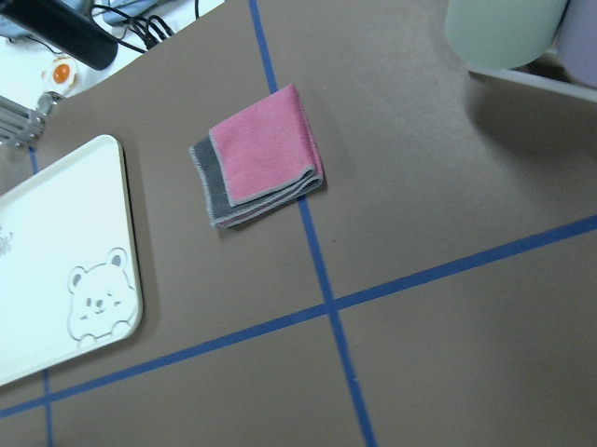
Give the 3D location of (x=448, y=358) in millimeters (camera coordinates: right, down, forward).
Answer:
(117, 107, 338)

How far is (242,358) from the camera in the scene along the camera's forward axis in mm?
424

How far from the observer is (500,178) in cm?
34.8

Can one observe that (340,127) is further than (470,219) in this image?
Yes

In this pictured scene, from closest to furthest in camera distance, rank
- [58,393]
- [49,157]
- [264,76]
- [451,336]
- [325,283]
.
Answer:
[451,336], [325,283], [264,76], [58,393], [49,157]

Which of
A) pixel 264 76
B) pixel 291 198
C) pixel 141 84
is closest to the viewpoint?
pixel 291 198

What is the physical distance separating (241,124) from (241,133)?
0.036 feet

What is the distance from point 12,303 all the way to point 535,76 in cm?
70.1

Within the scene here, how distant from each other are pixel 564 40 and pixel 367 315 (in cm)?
25.5

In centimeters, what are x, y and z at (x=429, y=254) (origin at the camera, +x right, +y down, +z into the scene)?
(11.0, 2.8, 36.1)

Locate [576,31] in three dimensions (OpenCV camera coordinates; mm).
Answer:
(184, -126, 283)

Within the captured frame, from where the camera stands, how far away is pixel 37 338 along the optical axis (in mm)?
572

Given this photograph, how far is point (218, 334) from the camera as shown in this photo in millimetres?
443

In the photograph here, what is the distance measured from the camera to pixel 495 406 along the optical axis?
0.316 meters

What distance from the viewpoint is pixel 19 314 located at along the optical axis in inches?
23.74

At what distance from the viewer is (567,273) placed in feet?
1.026

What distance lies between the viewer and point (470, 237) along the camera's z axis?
0.349m

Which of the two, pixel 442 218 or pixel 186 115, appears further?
pixel 186 115

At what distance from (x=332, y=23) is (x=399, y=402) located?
380 millimetres

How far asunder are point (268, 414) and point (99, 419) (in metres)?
0.227

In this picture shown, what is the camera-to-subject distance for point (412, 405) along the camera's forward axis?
34.3 centimetres

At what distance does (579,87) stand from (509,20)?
10.0cm

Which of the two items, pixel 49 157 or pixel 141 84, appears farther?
pixel 49 157
